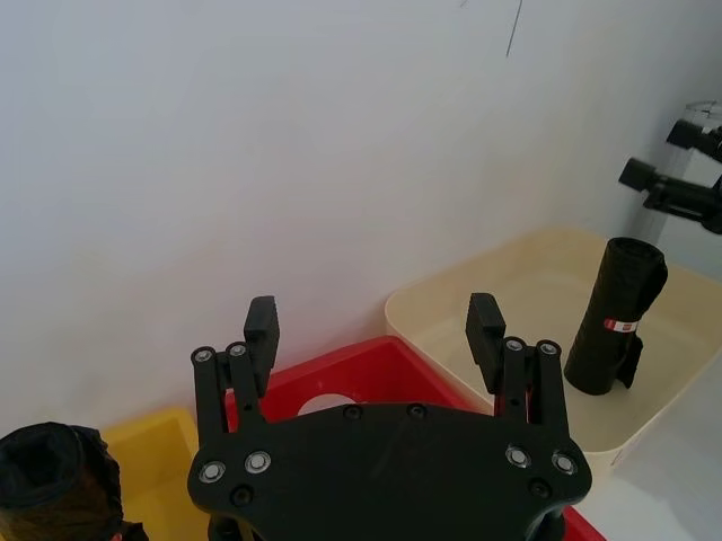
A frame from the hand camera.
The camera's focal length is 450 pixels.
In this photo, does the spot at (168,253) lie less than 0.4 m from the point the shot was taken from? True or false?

True

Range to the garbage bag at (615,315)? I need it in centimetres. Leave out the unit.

42.5

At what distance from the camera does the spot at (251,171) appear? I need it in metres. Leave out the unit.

0.320

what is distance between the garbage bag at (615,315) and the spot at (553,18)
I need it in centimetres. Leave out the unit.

30.1

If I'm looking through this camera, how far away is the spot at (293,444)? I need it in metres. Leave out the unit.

0.104

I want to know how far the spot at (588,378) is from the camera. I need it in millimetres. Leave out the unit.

476

